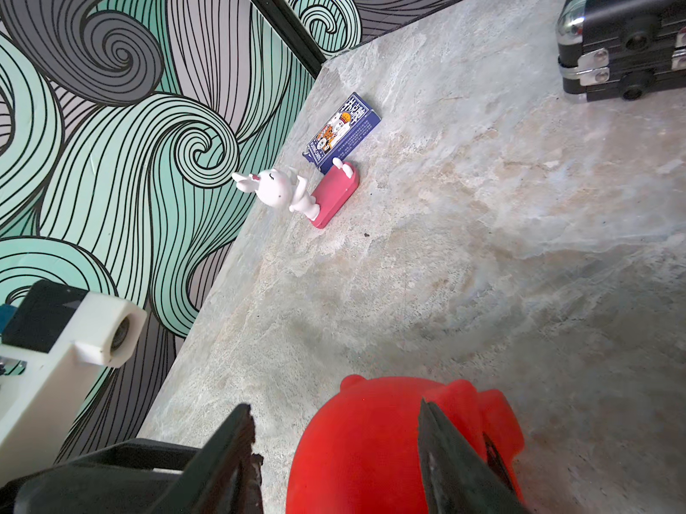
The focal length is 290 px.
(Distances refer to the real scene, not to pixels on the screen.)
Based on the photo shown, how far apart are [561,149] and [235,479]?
25.3 cm

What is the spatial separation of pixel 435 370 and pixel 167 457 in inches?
6.54

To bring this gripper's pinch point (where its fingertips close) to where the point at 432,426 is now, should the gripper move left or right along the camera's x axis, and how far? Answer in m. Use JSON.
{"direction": "right", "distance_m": 0.030}

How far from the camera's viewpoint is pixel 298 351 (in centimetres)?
27.6

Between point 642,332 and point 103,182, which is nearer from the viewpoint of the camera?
point 642,332

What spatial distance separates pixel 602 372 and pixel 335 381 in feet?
0.54

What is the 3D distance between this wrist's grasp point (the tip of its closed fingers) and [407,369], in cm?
12.4

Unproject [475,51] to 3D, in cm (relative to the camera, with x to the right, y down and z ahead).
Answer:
(13.2, -19.3, 29.6)

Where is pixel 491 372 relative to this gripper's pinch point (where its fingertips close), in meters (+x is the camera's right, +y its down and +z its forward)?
(0.092, 0.014, 0.081)

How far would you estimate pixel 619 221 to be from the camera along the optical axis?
6.70 inches

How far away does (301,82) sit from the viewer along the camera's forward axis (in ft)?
1.85

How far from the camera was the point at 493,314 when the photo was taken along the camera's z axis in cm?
18.9

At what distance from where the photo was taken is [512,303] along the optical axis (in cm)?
18.5

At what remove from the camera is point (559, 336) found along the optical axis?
0.17m

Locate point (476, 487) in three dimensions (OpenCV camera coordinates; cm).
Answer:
(2.8, 4.5, 6.2)

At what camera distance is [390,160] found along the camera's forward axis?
1.001ft

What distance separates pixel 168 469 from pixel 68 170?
15.49 inches

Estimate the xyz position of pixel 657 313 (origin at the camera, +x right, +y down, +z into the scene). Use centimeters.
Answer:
(15.1, 2.5, 14.7)

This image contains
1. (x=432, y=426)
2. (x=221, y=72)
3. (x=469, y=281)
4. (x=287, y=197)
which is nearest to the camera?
(x=432, y=426)

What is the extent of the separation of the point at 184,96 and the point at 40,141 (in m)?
0.19

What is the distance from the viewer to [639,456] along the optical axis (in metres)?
0.13

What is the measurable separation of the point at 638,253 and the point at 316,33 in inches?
21.73

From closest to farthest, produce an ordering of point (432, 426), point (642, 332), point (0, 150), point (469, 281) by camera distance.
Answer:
point (432, 426)
point (642, 332)
point (469, 281)
point (0, 150)

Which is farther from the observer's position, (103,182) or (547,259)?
(103,182)

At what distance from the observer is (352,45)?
490 millimetres

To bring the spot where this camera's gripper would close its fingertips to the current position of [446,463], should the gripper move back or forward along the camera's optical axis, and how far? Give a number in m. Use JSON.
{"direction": "back", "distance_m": 0.021}

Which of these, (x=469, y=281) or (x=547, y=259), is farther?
(x=469, y=281)
